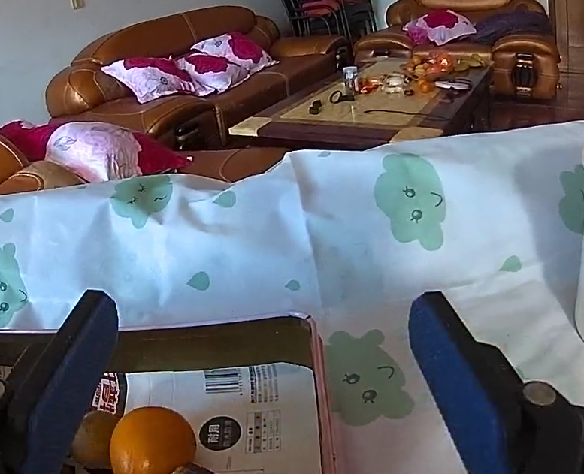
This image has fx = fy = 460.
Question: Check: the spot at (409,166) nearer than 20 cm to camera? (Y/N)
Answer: N.

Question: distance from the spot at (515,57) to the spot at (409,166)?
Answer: Estimated: 304.2 cm.

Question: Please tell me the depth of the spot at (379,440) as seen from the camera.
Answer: Its depth is about 18.5 cm.

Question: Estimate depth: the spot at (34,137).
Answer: 131.7 cm or so.

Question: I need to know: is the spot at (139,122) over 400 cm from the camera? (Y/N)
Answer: N.

